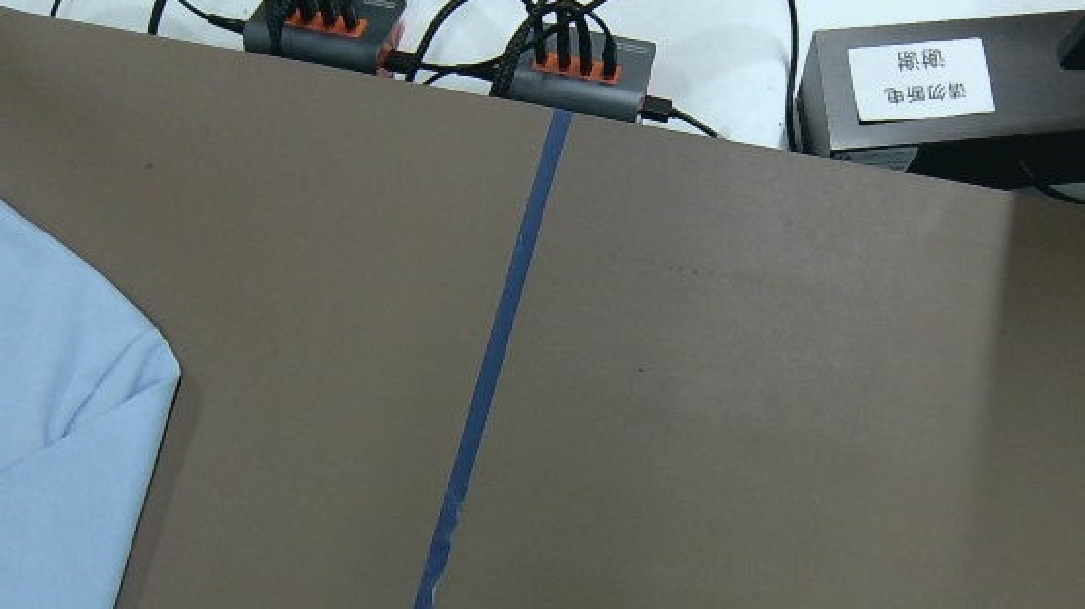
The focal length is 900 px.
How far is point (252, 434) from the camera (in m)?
0.463
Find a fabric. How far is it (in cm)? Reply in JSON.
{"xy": [88, 370], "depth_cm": 47.3}
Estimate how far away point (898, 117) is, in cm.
52.7
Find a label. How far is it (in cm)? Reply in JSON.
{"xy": [920, 78], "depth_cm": 53.2}
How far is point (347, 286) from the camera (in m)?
0.479
